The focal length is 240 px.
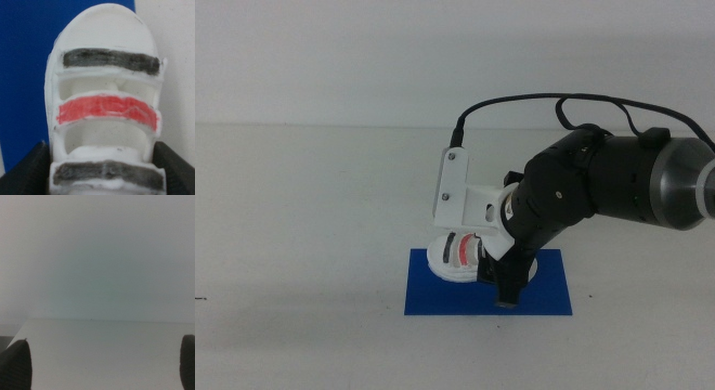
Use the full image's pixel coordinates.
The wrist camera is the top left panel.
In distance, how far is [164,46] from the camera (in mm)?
178

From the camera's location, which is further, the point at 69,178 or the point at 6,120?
the point at 6,120

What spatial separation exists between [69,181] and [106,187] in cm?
1.3

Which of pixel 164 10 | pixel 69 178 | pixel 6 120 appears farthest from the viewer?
pixel 164 10

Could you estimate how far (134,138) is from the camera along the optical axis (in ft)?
0.312

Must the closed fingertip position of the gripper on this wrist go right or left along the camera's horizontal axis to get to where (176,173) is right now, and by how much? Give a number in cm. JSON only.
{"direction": "right", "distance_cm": 2.8}

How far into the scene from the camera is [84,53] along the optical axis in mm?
96

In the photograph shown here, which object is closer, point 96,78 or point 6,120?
point 96,78

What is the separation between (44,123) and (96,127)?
0.067 meters

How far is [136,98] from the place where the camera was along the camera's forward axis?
3.78 inches

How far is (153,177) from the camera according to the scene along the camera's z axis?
8.9 cm

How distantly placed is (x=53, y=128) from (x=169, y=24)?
4.88 inches

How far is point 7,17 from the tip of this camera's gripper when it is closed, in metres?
0.097

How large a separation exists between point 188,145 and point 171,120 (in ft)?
0.077

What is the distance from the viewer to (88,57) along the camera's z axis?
0.095 m

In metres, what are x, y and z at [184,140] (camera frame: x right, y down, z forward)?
(0.064, 0.032, 0.187)

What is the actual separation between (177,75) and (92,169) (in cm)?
12.6

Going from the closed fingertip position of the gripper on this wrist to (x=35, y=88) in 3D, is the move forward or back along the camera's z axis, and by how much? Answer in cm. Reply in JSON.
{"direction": "forward", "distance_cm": 2.7}

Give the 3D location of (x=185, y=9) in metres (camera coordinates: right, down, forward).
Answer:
(0.064, -0.063, 0.182)

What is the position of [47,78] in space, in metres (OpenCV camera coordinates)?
(-0.026, -0.010, 0.125)

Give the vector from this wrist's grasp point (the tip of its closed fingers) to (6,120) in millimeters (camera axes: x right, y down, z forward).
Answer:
(-54, -19, 24)

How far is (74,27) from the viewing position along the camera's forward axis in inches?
4.13

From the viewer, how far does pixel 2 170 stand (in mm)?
145

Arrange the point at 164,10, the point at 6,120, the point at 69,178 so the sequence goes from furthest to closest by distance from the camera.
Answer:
1. the point at 164,10
2. the point at 6,120
3. the point at 69,178

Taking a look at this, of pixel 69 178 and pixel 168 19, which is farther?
pixel 168 19

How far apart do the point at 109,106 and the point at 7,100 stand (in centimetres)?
7.8

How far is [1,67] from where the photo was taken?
0.140 metres
